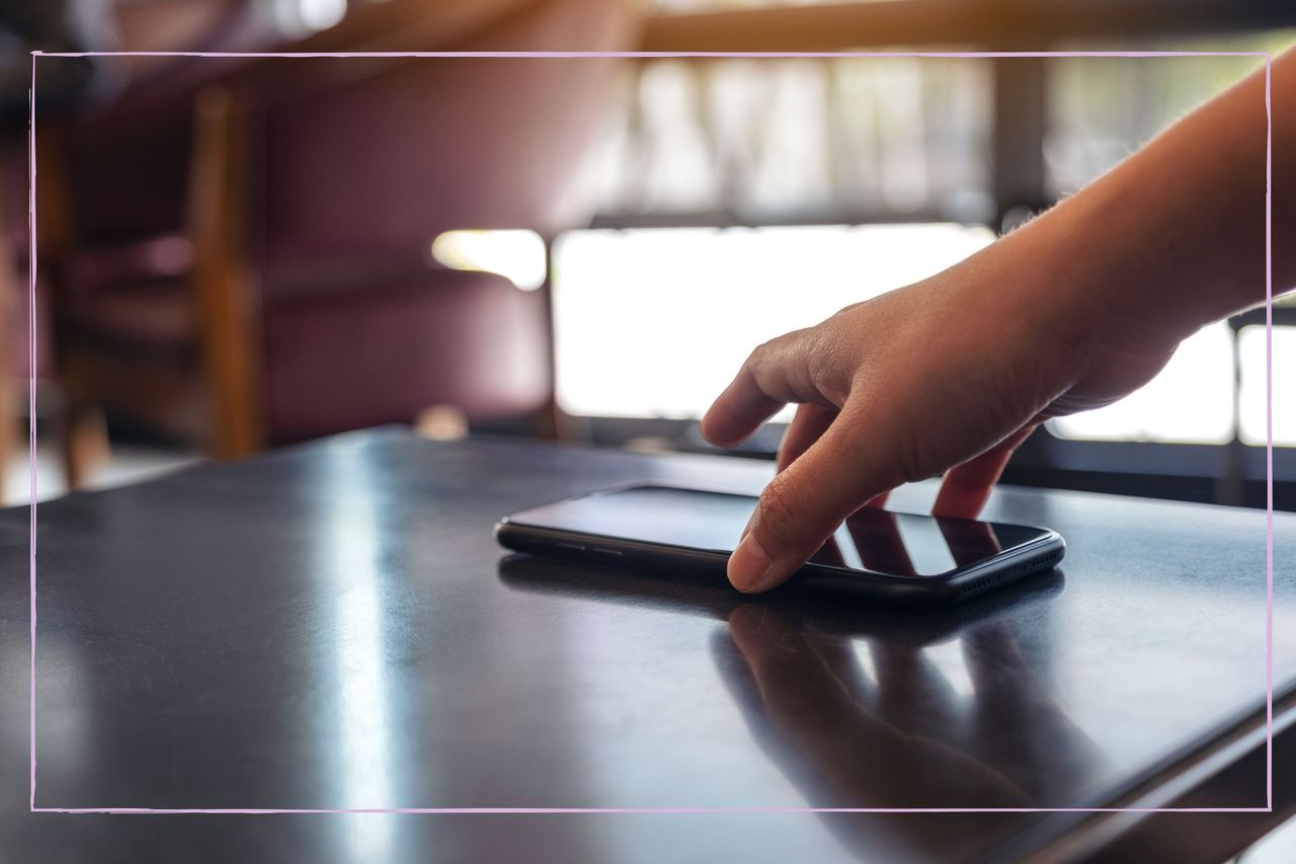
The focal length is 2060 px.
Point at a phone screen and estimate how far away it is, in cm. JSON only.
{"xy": [731, 514], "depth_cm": 59.8}
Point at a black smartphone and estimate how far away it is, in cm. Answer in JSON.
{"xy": [833, 567], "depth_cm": 52.3}
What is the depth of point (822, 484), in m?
0.485
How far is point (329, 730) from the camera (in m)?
0.445
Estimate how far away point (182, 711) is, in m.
0.458
